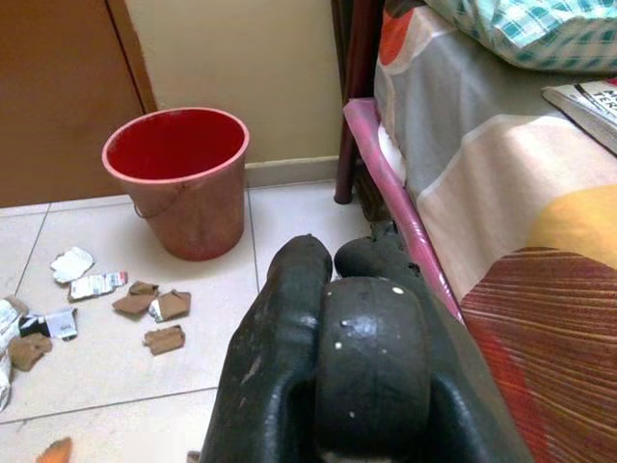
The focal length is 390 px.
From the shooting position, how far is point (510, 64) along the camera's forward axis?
0.474 m

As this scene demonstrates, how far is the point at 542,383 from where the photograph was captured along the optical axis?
14.60 inches

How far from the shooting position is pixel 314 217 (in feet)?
3.557

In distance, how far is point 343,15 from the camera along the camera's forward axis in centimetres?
82.3

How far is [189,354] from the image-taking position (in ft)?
2.692

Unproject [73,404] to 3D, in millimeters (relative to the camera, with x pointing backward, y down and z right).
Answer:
(-752, 341, -457)

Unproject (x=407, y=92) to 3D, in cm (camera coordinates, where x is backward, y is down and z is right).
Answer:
(-63.4, -21.3, 15.0)

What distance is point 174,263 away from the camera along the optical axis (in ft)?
3.190

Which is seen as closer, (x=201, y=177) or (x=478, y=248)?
(x=478, y=248)

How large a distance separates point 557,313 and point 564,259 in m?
0.049

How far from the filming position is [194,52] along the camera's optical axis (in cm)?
87.9

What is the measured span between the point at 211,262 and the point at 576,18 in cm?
83.2

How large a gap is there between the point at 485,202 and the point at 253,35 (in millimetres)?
658

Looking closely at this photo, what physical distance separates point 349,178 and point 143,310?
1.941 ft

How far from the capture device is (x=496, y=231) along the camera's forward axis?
440mm

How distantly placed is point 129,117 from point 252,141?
0.992ft

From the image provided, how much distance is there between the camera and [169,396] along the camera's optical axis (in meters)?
0.764

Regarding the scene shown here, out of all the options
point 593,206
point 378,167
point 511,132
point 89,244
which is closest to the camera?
point 593,206

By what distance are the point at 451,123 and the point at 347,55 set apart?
432 mm

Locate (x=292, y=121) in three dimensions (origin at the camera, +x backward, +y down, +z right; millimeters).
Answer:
(-1033, -272, -53)

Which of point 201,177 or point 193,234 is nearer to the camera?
point 201,177

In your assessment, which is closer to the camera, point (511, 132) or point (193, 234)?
point (511, 132)

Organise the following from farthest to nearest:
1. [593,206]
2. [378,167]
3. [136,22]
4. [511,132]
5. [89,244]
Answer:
[89,244], [136,22], [378,167], [511,132], [593,206]
